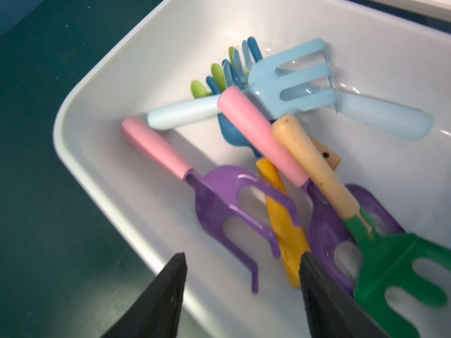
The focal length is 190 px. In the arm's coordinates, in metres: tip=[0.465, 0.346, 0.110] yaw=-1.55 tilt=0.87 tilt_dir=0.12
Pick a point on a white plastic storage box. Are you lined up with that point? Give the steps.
White plastic storage box: pixel (439, 180)
Where the gripper would land, going straight down: (249, 260)
Gap right in the picture ≈ 0.177 m
Gap up in the picture ≈ 0.066 m
Picture right, in the arm's axes = (cos(yaw), sin(yaw)) = (cos(-1.55), sin(-1.55)) = (0.021, -1.000)
Picture up, in the arm's axes = (-sin(yaw), cos(yaw)) = (1.000, 0.021)
Move = gap right · picture right + gap up · picture up = 0.177 · (0.021, -1.000) + 0.066 · (1.000, 0.021) = (0.070, -0.176) m
Target = tip + move = (0.465, 0.346) + (0.070, -0.176) = (0.535, 0.170) m
Length of the move = √(0.070² + (-0.176)²) = 0.189 m
Lined up (within 0.02 m)? 0.189 ≥ 0.02, so no
